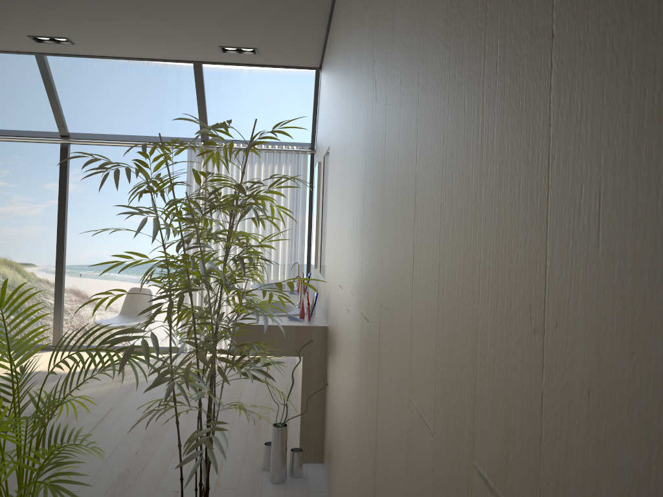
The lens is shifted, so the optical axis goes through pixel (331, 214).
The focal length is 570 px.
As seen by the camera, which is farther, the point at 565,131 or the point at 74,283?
the point at 74,283

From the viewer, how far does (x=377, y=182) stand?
1537 mm

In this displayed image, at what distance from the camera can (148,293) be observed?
17.6ft

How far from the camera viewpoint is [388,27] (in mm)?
1443

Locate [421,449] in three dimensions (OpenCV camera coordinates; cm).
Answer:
(15, 39, 95)

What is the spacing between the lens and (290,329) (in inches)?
127

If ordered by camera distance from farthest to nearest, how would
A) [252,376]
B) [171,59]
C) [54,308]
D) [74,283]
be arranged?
[74,283] → [54,308] → [171,59] → [252,376]

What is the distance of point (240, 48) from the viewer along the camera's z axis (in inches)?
187

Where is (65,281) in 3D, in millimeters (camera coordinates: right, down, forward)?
(-6896, 1741, 14871)

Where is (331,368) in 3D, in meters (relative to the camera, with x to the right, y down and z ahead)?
(0.00, 0.78, 2.88)

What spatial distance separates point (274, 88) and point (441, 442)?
15768 mm

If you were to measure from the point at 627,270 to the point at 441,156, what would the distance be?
0.52 m

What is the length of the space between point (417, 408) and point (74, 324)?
15.8 m

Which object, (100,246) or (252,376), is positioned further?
(100,246)

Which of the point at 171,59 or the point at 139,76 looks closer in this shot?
the point at 171,59

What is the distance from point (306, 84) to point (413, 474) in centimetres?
1554

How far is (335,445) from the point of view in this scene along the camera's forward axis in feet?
8.25

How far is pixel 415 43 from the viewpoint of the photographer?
43.6 inches

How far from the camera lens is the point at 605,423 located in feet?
1.35

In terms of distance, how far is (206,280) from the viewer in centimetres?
195

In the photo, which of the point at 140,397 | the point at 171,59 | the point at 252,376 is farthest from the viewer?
the point at 171,59

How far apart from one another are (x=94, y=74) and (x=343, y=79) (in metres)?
14.3

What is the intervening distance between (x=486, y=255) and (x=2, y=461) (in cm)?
205
